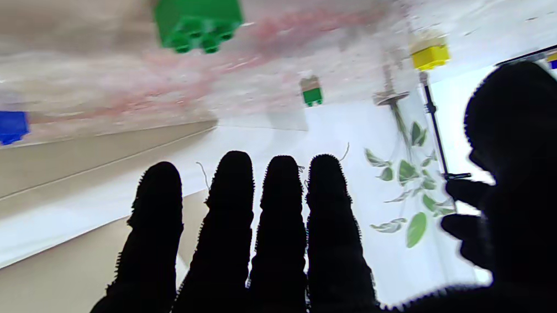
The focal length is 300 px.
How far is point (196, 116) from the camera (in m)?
0.489
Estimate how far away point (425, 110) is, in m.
1.052
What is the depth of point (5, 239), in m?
0.351
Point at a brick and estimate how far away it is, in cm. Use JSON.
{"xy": [197, 13], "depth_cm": 13.0}
